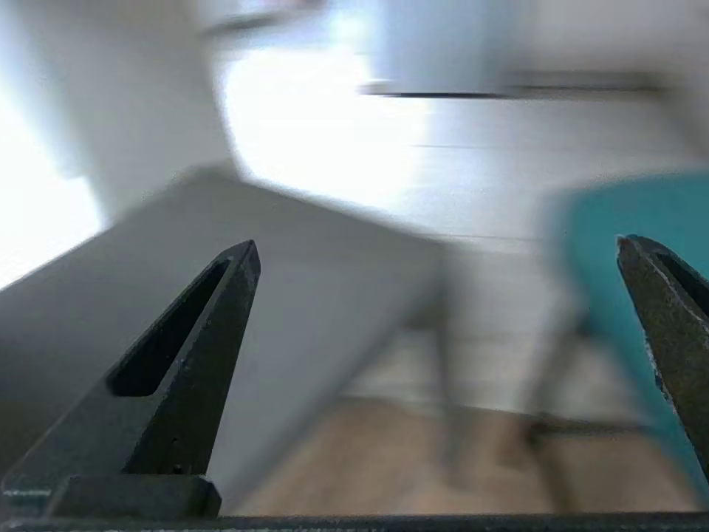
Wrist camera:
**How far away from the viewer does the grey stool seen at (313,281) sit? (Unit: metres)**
It's about 0.46 metres away.

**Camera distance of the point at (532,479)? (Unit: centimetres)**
About 84 centimetres.

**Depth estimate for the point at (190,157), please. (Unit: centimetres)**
107 centimetres, roughly.

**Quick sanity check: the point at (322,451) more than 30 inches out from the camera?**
Yes

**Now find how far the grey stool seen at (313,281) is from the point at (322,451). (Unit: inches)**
It's about 23 inches.

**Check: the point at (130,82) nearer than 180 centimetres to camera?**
Yes

